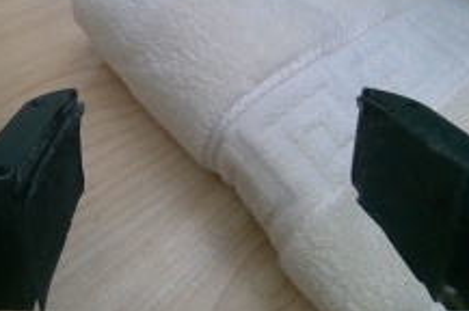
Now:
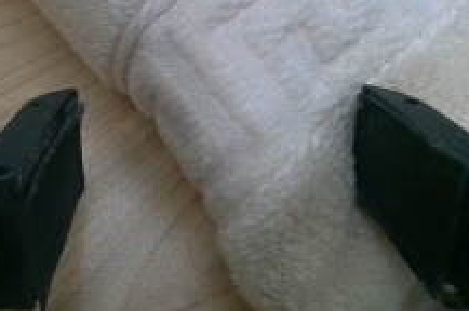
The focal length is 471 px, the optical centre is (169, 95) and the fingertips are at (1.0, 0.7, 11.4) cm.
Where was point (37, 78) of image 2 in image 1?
[150, 166]
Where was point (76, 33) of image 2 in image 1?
[182, 134]
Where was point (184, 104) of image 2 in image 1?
[250, 175]
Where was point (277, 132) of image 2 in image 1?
[308, 190]
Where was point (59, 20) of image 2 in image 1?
[170, 126]
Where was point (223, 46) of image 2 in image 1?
[271, 138]
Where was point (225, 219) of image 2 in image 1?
[282, 246]
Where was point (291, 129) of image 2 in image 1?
[318, 187]
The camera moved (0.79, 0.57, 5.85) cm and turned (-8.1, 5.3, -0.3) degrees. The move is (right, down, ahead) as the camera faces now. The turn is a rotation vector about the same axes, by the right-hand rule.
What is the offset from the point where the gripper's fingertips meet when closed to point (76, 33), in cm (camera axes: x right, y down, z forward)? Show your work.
Same point in image 1: (182, 134)
Lens distortion: small
With the camera's turn undone = (182, 134) rotated by (8.1, -5.3, 0.3) degrees = (138, 67)
Disparity in x = 138 − 76 = 62 px
Pixels from centre = 138 − 169 = -31 px
Depth = (focal length × move right − pixels from centre × move ahead) / disparity = (471 × 0.79 − (-31) × 5.85) / 62 = (372.09 − (-181.35)) / 62 = 553.44 / 62 = 8.9 cm
Right of the camera = (x − centre x) × depth / focal length = (76 − 169) × 8.9 / 471 = -1.8 cm
Down from the camera = (y − centre y) × depth / focal length = (33 − 95) × 8.9 / 471 = -1.2 cm
Offset = (right, down, depth) − fingertips = (-1.8, -1.2, 8.9) − (1.0, 0.7, 11.4) = (-2.8, -1.9, -2.5) cm
Is that point where the fingertips would close? no
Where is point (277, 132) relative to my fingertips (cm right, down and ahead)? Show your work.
Same point in image 1: (308, 190)
Lens distortion: small
With the camera's turn undone = (308, 190) rotated by (8.1, -5.3, 0.3) degrees = (259, 121)
Disparity in x = 259 − 277 = -18 px
Pixels from centre = 259 − 169 = 90 px
Depth = (focal length × move right − pixels from centre × move ahead) / disparity = (471 × 0.79 − 90 × 5.85) / (-18) = (372.09 − 526.5) / (-18) = -154.41 / (-18) = 8.6 cm
Right of the camera = (x − centre x) × depth / focal length = (277 − 169) × 8.6 / 471 = 2.0 cm
Down from the camera = (y − centre y) × depth / focal length = (132 − 95) × 8.6 / 471 = 0.7 cm
Offset = (right, down, depth) − fingertips = (2.0, 0.7, 8.6) − (1.0, 0.7, 11.4) = (1.0, 0.0, -2.8) cm
Is that point where the fingertips would close? maybe
